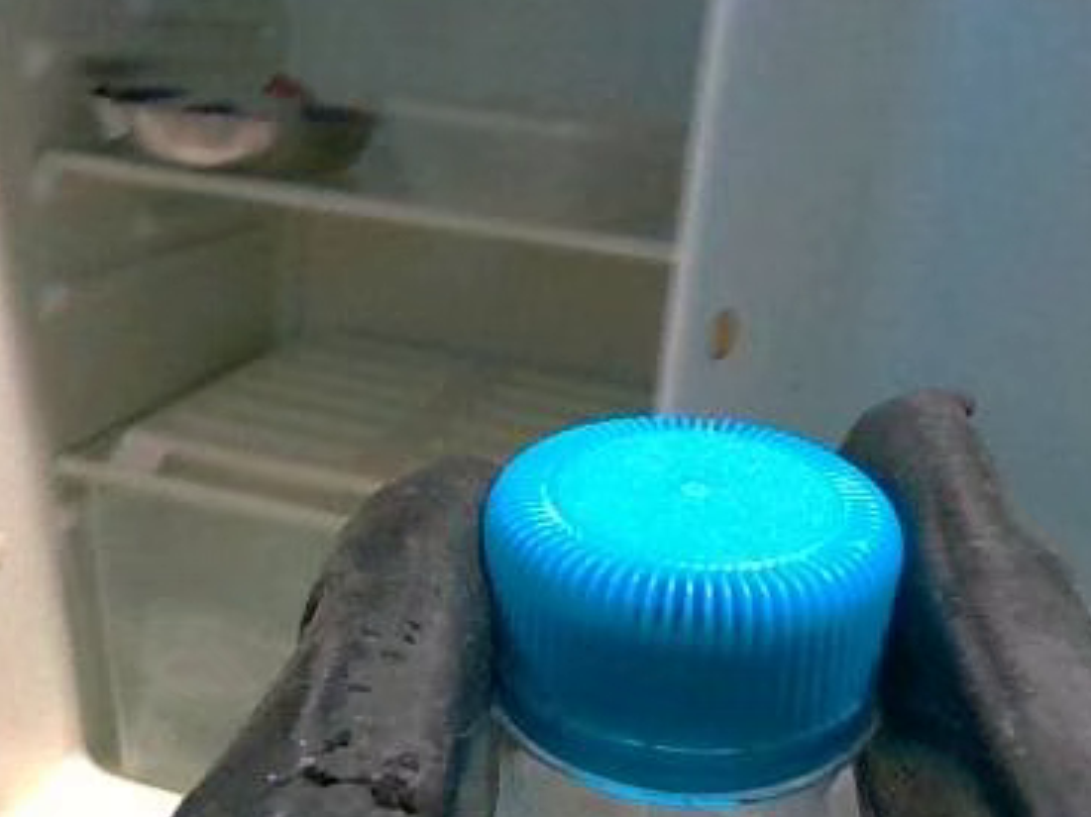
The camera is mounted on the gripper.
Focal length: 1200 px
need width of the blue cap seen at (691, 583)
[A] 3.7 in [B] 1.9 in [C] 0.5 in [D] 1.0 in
[D] 1.0 in
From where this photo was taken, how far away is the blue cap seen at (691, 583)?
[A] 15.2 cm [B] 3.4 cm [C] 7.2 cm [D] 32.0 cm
[C] 7.2 cm
